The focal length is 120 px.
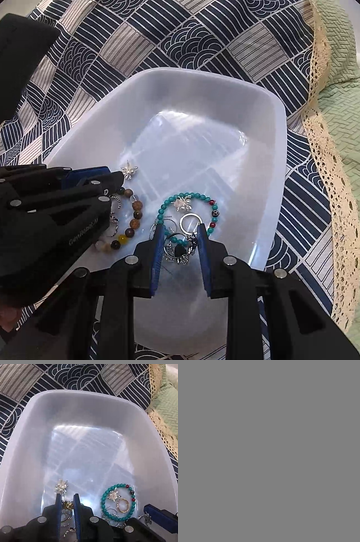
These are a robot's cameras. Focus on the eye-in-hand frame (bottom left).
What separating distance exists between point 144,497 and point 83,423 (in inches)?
6.98

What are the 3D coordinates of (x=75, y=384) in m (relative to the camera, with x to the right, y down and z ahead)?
(-0.019, -0.129, 0.191)

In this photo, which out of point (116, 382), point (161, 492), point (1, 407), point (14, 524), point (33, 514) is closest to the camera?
point (14, 524)

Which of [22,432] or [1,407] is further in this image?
[1,407]

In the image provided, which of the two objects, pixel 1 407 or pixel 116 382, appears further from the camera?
pixel 116 382

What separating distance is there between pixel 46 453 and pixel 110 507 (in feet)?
0.431

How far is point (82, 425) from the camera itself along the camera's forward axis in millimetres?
233

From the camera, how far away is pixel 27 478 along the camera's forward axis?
114mm

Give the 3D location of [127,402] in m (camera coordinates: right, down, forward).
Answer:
(0.080, -0.100, 0.208)

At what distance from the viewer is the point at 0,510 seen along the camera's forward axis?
6.5 centimetres

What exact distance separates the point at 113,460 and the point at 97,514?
9.6cm

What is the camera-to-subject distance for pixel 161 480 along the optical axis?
5.61 inches

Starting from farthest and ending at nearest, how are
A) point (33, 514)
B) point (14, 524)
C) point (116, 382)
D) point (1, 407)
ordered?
point (116, 382) → point (1, 407) → point (33, 514) → point (14, 524)

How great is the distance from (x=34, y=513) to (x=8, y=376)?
21.9 cm

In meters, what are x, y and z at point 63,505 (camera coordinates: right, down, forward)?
(-0.032, 0.070, 0.139)

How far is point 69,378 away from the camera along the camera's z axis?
0.586ft

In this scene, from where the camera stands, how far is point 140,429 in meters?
0.201

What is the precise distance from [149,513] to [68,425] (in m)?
0.205

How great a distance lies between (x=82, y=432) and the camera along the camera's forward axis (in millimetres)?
224

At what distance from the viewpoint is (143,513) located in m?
0.152

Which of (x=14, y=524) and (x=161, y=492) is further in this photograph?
(x=161, y=492)

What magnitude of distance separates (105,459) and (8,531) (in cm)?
17.5

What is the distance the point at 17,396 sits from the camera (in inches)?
6.37
